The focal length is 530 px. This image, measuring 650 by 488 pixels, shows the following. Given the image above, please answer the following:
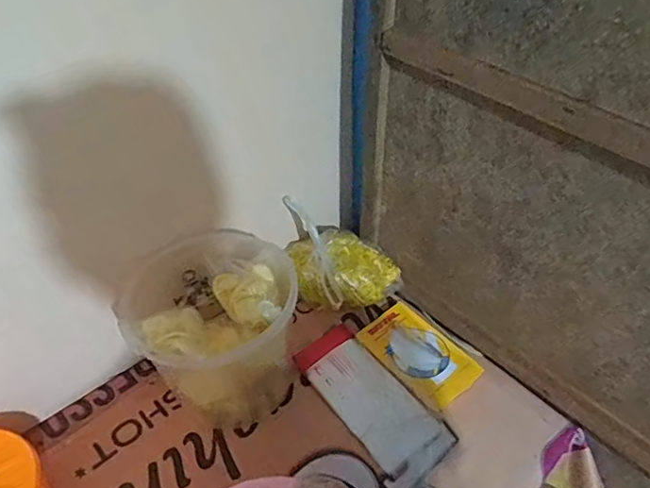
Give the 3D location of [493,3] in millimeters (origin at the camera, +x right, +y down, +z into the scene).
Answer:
(203, -287, 633)

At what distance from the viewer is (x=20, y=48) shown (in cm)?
65.0

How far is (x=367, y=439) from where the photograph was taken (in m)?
0.831

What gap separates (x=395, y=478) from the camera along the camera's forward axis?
788mm

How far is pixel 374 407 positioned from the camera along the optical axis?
0.862 metres

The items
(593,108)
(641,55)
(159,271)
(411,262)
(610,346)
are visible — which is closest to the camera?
(641,55)

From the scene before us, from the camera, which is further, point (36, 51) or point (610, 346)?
point (610, 346)

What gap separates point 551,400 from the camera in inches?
33.47

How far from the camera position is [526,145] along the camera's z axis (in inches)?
26.82

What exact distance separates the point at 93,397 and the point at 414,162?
67.7cm

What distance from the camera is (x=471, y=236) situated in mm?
840

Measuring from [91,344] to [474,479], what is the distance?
0.638 metres

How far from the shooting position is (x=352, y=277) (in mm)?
968

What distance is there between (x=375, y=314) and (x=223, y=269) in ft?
1.146

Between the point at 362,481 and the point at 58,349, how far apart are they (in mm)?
513

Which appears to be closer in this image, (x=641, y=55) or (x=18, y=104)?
(x=641, y=55)

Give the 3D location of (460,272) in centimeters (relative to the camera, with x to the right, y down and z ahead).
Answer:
(23.4, 4.9, 89.4)

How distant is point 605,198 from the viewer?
627 millimetres

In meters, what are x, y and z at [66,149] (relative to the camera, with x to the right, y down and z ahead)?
(-0.332, -0.120, 0.699)

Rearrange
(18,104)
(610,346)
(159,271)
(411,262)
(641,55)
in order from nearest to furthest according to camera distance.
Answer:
(641,55) → (18,104) → (610,346) → (159,271) → (411,262)

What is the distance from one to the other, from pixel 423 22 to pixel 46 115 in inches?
19.64

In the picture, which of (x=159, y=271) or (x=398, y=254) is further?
(x=398, y=254)

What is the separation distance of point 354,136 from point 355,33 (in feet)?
0.643
